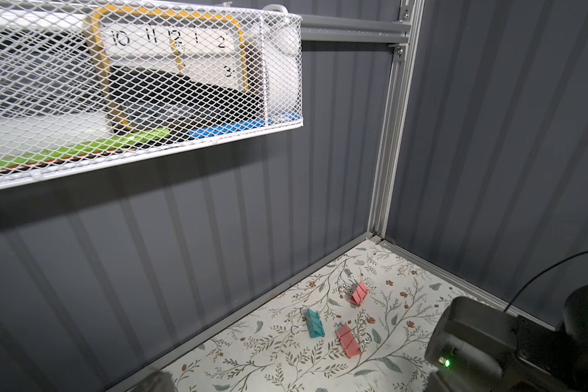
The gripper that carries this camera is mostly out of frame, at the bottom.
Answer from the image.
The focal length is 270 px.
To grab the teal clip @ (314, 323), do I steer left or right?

right

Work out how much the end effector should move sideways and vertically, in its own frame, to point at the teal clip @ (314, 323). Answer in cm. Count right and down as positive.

3.5, 28.0

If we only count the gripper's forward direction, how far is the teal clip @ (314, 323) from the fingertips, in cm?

31.1

